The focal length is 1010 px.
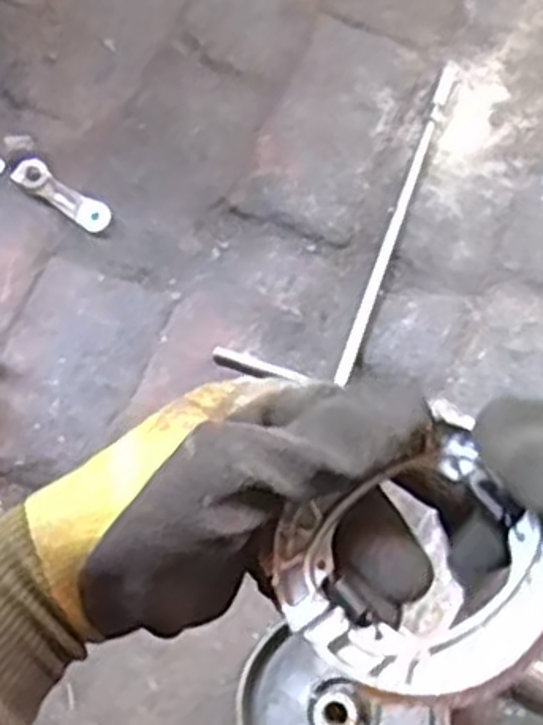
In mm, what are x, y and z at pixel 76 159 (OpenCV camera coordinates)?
(-148, -154, 774)

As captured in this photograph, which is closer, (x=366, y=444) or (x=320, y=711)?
(x=366, y=444)

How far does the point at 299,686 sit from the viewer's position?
0.609m

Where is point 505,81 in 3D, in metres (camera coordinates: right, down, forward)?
(0.188, -0.225, 0.834)

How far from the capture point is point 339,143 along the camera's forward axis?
0.794 m

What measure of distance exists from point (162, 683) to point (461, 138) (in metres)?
0.470

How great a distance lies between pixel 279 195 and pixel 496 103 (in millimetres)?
197

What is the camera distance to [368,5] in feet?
2.793

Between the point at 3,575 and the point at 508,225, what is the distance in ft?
1.792

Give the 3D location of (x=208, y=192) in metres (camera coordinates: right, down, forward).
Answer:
(-0.048, -0.128, 0.774)

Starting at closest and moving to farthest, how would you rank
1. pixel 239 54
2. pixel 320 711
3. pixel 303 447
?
1. pixel 303 447
2. pixel 320 711
3. pixel 239 54

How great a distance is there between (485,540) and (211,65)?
0.559 metres

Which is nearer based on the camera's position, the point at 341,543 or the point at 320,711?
the point at 341,543

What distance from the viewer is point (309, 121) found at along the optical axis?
2.632 ft

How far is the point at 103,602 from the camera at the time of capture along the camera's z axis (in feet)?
1.156

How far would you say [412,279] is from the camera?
754mm

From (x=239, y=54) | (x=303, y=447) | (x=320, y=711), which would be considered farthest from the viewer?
(x=239, y=54)

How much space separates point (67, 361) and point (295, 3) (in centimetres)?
36.1

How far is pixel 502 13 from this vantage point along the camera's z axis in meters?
0.861

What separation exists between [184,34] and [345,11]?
5.27 inches

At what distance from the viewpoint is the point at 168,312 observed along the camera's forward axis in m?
0.732

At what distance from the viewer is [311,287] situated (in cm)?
74.7
